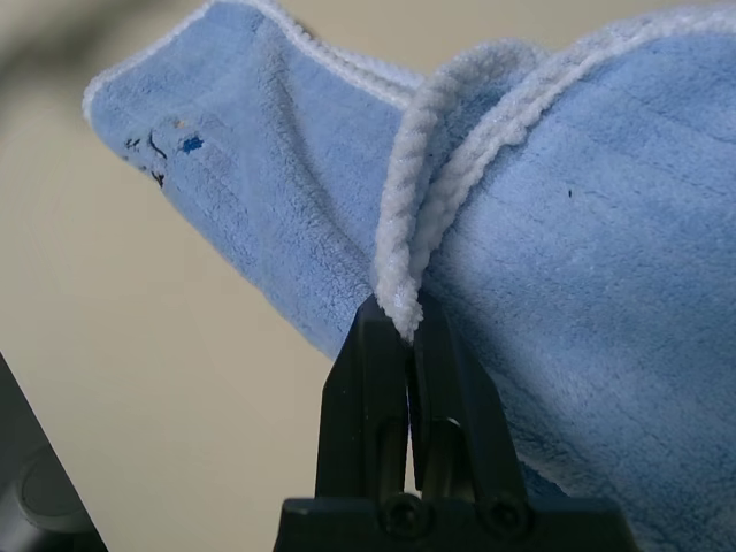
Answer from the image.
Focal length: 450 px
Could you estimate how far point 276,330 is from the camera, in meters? approx. 0.20 meters
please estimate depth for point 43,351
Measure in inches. approx. 10 inches
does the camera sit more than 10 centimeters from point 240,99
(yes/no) yes
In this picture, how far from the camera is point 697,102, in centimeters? approx. 14 centimeters
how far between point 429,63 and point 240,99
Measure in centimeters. approx. 9 centimeters
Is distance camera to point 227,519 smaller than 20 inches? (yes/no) yes
